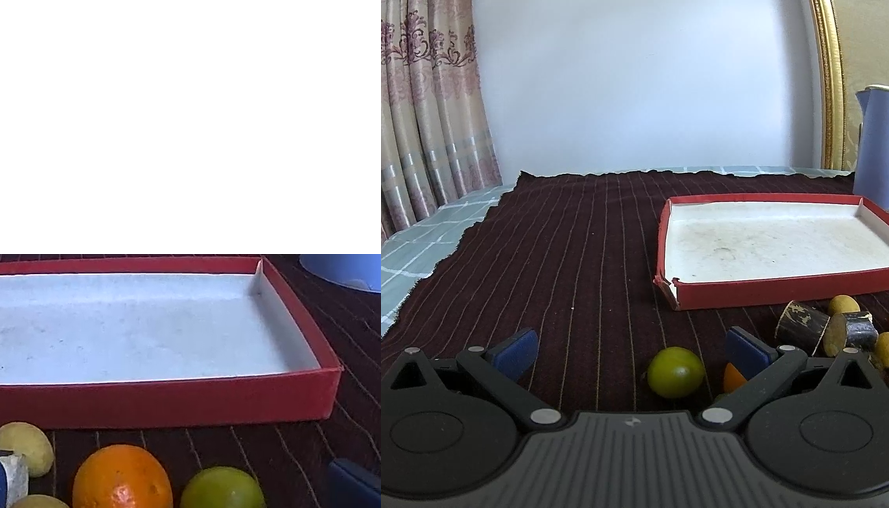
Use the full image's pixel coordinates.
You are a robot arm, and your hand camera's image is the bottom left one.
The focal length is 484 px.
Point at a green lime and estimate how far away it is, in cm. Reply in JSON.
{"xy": [223, 503], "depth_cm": 18.0}
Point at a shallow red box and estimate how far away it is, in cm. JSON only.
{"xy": [65, 402], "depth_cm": 24.4}
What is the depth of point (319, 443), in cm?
24.7
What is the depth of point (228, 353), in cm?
33.4
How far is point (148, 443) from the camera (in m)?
0.251
